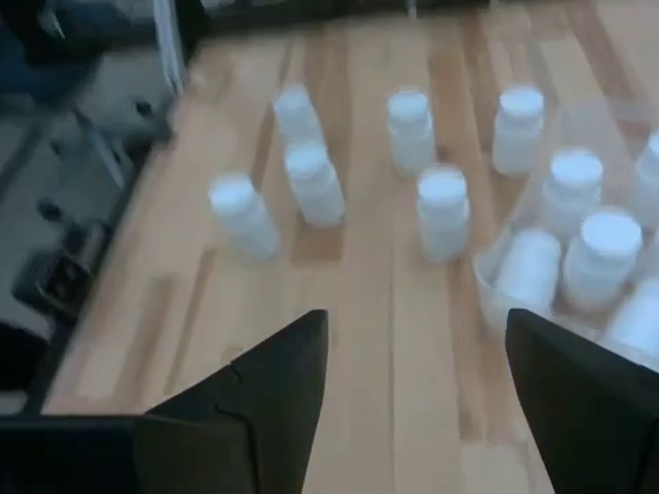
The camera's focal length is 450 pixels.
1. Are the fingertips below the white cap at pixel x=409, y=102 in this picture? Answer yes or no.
Yes
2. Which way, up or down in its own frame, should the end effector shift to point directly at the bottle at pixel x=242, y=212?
Down
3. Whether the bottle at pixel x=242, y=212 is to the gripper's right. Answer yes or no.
No
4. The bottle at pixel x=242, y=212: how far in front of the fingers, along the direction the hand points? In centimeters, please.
24.0 cm
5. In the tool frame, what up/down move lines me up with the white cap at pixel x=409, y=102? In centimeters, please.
4.0 cm up
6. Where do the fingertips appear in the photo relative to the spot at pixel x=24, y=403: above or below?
Above
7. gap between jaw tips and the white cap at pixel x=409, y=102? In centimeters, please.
31.1 cm
